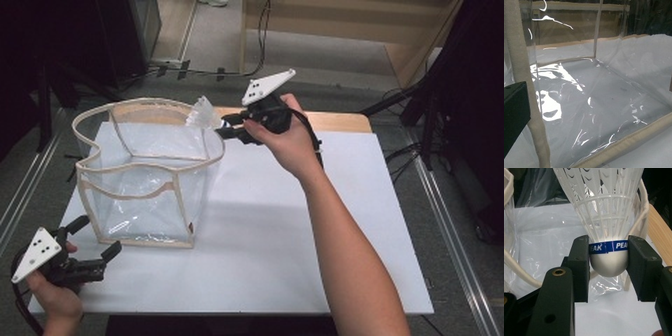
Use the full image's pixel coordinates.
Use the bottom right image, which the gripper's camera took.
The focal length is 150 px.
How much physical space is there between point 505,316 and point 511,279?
0.306m

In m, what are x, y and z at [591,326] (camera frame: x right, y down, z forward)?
(0.007, 0.137, 0.278)

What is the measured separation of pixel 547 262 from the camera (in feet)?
1.174

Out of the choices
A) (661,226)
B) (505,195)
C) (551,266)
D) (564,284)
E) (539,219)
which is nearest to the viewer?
(564,284)

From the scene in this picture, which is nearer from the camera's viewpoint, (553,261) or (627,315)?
(627,315)

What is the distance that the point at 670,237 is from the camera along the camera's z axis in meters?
0.444

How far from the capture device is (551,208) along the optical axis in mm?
450

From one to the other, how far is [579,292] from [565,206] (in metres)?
0.429

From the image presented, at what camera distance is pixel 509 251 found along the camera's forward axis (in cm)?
36.8

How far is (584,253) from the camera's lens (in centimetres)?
8.4

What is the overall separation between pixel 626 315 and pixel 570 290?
267 mm

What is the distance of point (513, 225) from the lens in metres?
0.408

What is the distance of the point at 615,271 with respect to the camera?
96 mm

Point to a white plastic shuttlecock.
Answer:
[607,220]

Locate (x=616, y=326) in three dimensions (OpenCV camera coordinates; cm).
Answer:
(5.3, 13.8, 27.9)

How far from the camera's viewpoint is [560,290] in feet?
0.201

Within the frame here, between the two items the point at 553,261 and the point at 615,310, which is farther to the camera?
the point at 553,261
